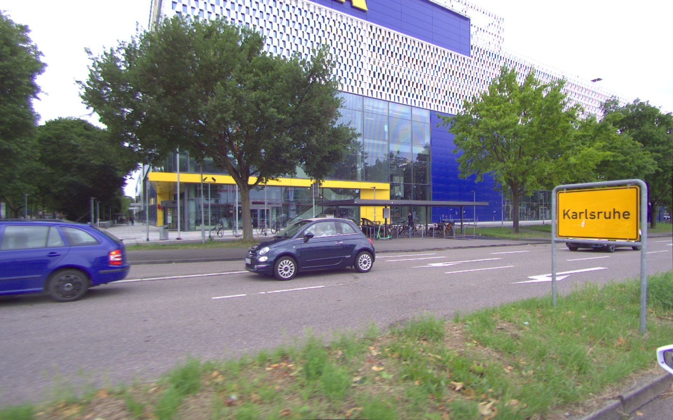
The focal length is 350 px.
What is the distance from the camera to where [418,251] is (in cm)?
1550

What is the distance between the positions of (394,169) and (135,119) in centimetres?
4751

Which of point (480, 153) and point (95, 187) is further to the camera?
point (95, 187)

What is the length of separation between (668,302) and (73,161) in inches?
2719

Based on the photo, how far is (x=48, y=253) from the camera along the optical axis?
6.02m

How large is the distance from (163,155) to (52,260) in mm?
15612

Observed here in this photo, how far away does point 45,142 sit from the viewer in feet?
207

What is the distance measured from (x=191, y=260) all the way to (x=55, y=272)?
6054 mm

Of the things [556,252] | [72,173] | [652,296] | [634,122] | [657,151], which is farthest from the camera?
[72,173]

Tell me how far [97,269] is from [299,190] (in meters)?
51.7

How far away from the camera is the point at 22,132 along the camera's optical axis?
31.8 m

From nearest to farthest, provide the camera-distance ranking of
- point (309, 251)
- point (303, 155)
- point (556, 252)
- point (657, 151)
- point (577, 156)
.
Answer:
point (309, 251)
point (556, 252)
point (303, 155)
point (577, 156)
point (657, 151)

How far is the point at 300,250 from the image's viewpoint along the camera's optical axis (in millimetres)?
8543

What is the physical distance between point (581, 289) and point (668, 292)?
3.47ft

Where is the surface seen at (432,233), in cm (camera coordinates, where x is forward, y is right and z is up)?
(2658, 715, -156)

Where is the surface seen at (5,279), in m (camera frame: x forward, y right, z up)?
(5.76, -5.57, -1.07)

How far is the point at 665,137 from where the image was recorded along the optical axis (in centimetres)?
3895

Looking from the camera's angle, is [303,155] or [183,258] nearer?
[183,258]

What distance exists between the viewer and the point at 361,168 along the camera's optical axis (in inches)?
2194

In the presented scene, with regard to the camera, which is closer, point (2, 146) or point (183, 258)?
point (183, 258)

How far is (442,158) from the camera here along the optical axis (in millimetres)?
49027

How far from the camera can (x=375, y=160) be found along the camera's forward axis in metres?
59.4

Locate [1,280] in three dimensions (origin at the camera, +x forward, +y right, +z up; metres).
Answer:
(5.74, -5.61, -1.09)
